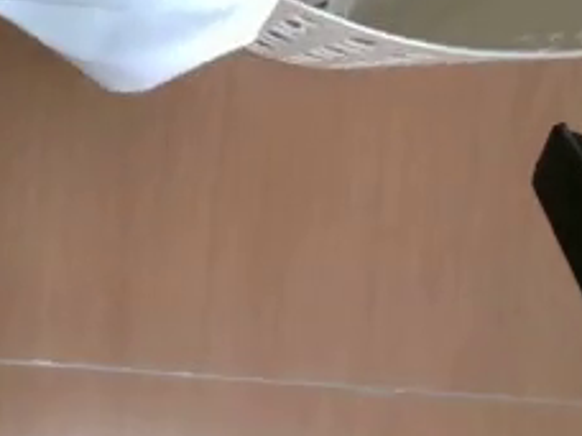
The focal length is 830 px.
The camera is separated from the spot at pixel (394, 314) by 76.5 cm.
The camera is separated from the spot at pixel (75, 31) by 42.7 cm.
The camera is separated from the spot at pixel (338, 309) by 75.6 cm.
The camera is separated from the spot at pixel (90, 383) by 72.0 cm.
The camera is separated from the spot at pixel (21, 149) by 70.0 cm.
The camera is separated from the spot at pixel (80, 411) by 72.0 cm.
